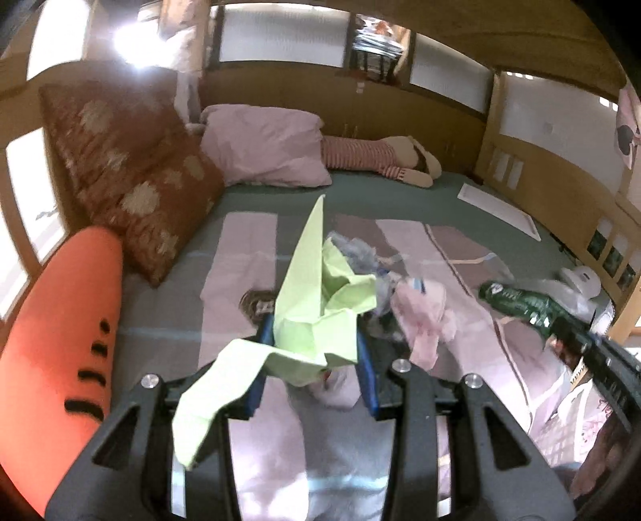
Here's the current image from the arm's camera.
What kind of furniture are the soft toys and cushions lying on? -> A bed
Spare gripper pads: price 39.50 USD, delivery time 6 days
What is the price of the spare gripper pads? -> 39.50 USD
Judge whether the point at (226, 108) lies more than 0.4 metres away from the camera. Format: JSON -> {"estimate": true}
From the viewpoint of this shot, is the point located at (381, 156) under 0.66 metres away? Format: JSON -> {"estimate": false}
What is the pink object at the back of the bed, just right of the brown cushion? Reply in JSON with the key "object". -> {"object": "pillow"}
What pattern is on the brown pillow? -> Pale flowers
